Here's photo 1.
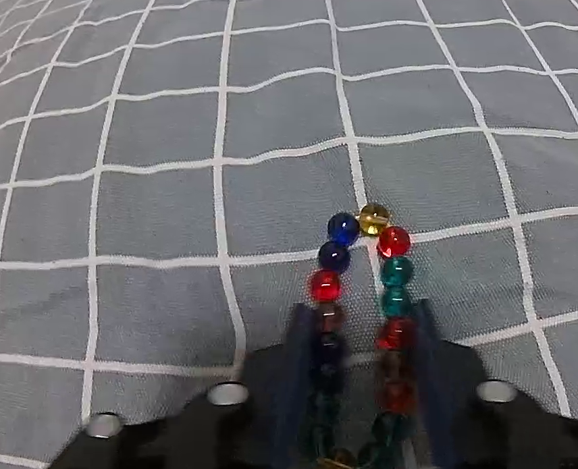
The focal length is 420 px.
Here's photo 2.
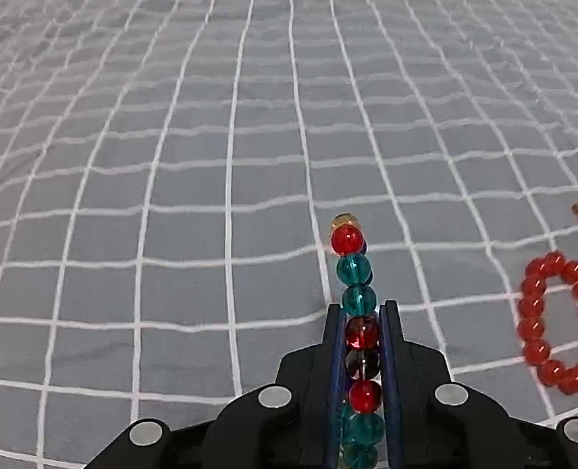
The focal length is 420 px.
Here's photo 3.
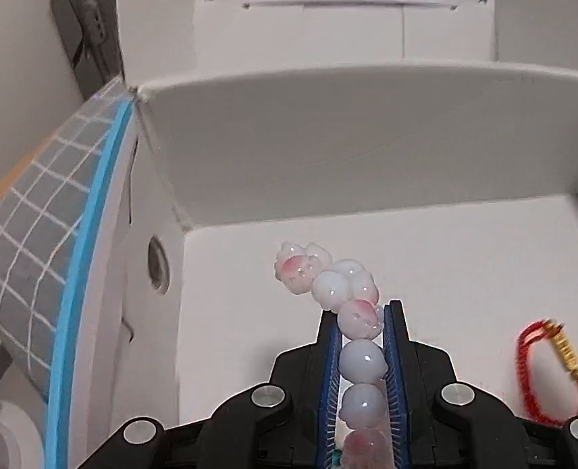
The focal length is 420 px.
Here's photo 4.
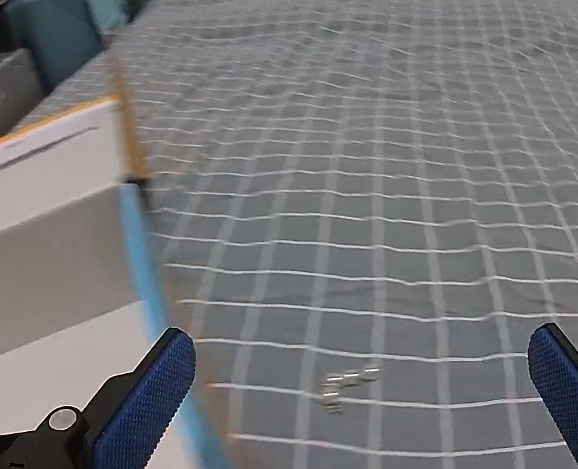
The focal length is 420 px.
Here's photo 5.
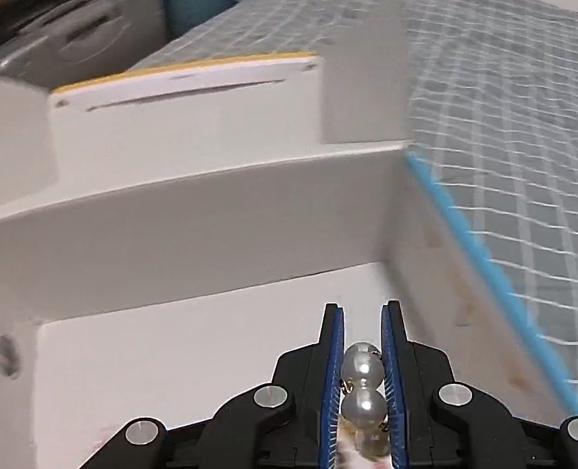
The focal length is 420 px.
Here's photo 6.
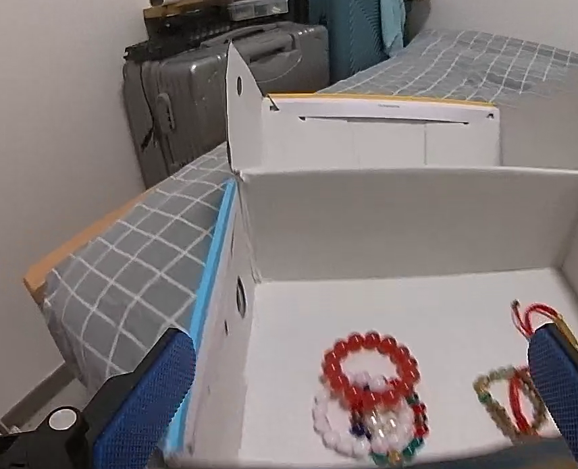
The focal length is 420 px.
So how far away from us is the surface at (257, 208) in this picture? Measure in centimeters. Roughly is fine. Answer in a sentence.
That's 35 cm.
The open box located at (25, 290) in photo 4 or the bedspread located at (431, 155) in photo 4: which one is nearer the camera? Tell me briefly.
the open box
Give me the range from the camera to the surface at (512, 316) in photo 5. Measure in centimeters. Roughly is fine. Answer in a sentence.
I'd say 19 cm.
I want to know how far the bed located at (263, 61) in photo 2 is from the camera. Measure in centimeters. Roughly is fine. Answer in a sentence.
It's roughly 35 cm from the lens.
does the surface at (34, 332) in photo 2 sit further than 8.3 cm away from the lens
yes
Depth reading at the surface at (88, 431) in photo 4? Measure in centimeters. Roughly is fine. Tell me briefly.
7 cm or so.
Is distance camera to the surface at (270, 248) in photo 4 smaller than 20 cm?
no
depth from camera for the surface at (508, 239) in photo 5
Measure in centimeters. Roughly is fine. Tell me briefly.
Depth: 37 cm.
